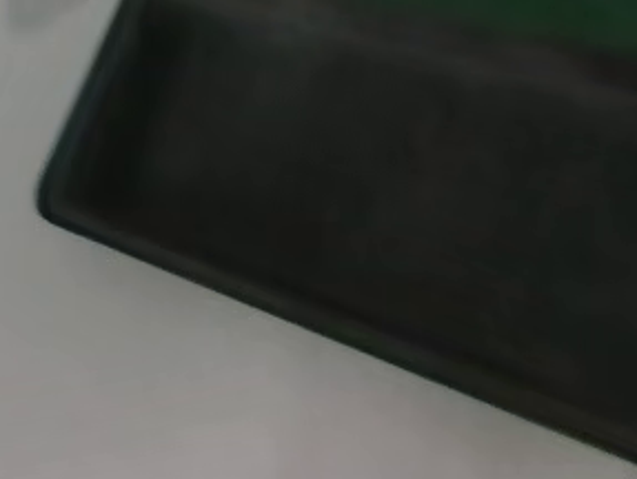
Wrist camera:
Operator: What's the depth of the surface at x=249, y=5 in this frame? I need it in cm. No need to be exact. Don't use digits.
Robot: Twenty-eight centimetres
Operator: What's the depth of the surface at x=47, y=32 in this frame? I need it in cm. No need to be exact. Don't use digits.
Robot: Thirty-three centimetres
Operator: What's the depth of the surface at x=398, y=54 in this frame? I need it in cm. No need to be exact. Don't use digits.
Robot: Twenty-six centimetres
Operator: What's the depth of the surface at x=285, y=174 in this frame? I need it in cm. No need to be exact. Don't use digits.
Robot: Twenty-seven centimetres
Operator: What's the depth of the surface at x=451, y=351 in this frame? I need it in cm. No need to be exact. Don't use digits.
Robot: Twenty-four centimetres
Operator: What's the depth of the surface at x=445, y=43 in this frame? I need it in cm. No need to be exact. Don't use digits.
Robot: Twenty-five centimetres
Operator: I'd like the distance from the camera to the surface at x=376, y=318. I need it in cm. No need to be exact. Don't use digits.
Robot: Twenty-five centimetres
